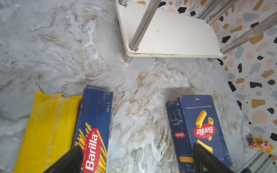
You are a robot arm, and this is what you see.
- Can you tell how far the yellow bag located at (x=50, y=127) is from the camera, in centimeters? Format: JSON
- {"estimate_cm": 21.9}
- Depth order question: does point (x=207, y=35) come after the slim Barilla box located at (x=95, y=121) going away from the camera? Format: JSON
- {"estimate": true}
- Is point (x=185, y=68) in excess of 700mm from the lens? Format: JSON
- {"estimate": false}
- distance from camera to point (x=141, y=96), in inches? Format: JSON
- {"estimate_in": 13.8}
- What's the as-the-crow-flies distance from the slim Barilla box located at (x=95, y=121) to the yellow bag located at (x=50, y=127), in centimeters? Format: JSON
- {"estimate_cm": 8.3}
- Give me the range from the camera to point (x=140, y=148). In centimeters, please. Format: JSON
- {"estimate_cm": 29.5}
